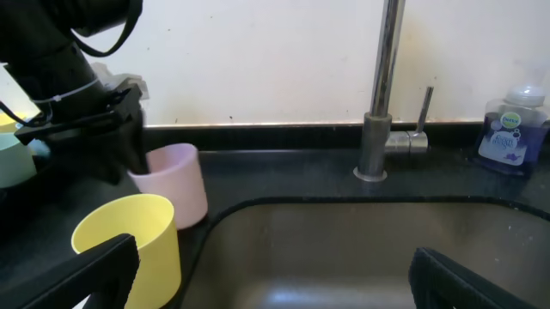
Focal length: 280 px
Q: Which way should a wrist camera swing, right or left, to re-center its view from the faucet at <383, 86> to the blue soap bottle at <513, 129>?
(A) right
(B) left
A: A
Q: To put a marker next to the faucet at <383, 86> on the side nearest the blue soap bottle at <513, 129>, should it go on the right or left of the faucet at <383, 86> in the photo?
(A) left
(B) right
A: B
